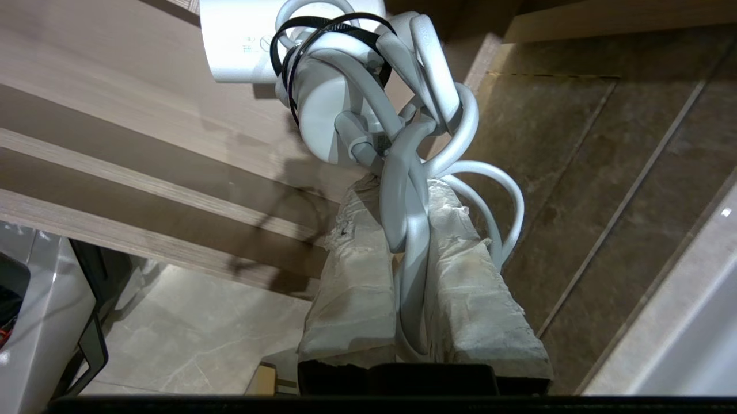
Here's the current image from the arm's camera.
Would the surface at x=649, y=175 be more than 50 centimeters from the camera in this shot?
Nope.
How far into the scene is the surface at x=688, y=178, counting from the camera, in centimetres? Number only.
26.8
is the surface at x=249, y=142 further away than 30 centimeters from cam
Yep.
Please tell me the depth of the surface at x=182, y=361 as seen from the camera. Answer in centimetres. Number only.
90.0
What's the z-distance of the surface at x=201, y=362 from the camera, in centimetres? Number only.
91.0
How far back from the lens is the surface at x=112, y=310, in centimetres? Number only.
82.8
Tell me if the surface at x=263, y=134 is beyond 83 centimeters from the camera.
Nope.
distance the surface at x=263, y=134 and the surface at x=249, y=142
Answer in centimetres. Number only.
2.3
